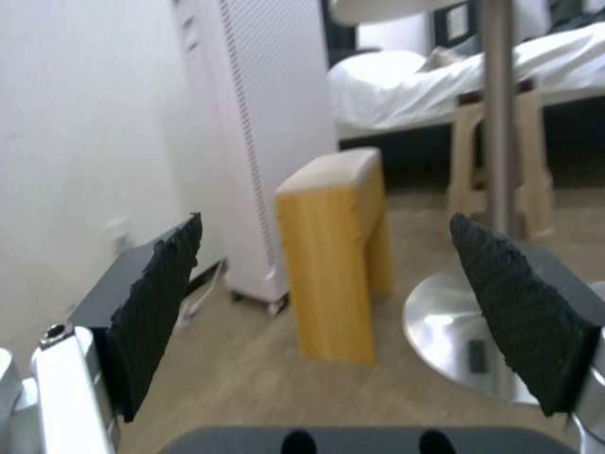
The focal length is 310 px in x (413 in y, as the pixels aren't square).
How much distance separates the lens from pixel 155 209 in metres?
1.423

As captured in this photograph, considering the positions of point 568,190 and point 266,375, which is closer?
point 266,375

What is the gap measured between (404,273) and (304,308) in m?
0.527

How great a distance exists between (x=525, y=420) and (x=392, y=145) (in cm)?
154.9

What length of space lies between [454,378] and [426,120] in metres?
1.354

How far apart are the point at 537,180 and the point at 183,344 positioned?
1487 millimetres

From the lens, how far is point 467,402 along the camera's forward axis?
715 mm

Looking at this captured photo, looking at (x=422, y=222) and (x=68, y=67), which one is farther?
(x=422, y=222)

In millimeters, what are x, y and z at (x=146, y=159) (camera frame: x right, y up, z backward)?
(-714, 224, -1394)

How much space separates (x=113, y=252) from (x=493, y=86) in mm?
1413

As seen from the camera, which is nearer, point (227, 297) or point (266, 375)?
point (266, 375)

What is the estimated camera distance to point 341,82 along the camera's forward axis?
83.61 inches

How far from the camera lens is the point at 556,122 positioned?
1.481 metres

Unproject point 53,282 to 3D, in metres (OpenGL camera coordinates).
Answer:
(-0.925, -0.161, -1.128)

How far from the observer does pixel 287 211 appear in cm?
85.6

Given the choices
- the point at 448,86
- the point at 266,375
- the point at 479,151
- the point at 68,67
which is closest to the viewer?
the point at 266,375

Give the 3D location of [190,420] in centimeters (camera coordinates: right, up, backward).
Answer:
(-31.6, -41.4, -85.6)

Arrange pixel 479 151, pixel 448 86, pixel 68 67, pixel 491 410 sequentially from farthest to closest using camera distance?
pixel 448 86 → pixel 479 151 → pixel 68 67 → pixel 491 410

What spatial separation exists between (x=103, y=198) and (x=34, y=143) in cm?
25.6

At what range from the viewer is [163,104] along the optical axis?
4.783 feet

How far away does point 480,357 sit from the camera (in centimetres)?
79.7

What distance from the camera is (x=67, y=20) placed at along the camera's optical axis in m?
1.154

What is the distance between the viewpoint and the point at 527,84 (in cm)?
121.1
